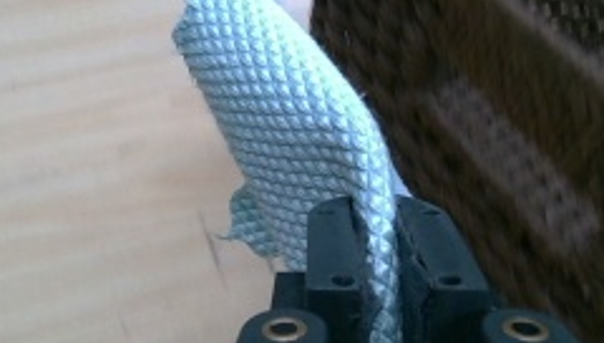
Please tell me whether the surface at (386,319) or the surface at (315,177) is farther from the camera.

surface at (315,177)

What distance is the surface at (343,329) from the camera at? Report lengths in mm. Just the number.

75

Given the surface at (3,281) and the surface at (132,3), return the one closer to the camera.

surface at (3,281)

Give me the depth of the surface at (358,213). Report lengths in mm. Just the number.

98

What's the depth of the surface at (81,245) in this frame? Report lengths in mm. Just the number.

233

